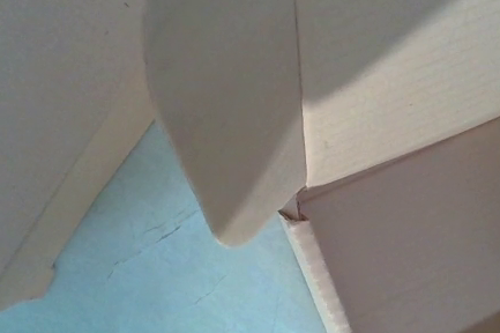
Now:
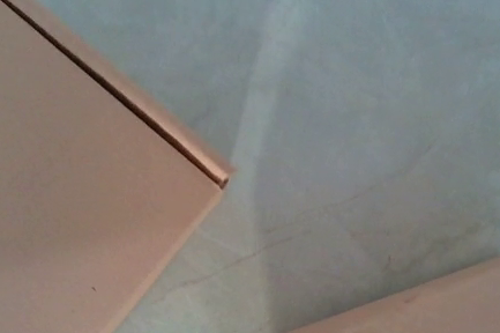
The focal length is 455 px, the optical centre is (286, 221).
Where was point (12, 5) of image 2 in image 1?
out of view
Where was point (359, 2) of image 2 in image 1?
out of view
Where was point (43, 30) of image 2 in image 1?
out of view
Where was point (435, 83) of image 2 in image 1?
out of view
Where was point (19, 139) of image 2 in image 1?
out of view
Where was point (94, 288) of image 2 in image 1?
[127, 3]
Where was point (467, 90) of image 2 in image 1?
out of view
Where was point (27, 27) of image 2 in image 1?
out of view
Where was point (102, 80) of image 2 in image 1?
out of view
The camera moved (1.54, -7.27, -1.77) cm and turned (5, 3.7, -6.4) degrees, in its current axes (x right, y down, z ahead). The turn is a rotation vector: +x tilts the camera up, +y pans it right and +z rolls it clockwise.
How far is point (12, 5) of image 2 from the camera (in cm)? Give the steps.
In image 1: out of view, so can't triangulate
Depth by eye ≈ 13.2 cm
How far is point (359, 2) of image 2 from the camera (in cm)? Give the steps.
In image 1: out of view, so can't triangulate
Depth by eye ≈ 20.2 cm
